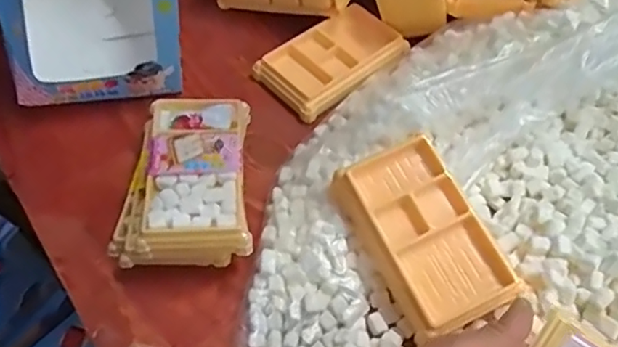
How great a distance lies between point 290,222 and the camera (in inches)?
17.39

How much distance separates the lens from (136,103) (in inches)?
20.90

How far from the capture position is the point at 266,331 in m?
0.401

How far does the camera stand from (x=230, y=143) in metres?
0.438

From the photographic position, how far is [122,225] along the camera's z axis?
0.438 meters

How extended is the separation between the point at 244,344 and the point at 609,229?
0.913 feet

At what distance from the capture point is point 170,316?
0.412m

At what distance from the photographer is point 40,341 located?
63.7 cm

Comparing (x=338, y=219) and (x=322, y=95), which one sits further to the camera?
(x=322, y=95)

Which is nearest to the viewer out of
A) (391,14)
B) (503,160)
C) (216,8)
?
(503,160)

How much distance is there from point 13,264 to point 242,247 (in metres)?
0.321

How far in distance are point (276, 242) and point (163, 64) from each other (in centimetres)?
19.6

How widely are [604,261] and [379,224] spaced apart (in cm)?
15.8

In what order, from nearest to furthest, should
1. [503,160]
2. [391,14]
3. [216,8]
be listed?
1. [503,160]
2. [391,14]
3. [216,8]

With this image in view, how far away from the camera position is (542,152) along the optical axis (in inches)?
18.98

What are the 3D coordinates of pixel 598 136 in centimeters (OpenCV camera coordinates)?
(25.6, -3.3, 50.2)

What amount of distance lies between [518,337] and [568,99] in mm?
259

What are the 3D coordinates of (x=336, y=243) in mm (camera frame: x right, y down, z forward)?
(21, 52, 423)

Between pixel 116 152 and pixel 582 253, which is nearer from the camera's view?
pixel 582 253

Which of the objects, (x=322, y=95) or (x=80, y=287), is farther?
(x=322, y=95)

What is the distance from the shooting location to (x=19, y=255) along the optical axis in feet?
1.935

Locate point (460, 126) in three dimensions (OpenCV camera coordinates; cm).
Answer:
(13.3, -4.1, 49.8)

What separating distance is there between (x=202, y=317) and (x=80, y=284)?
0.101 metres
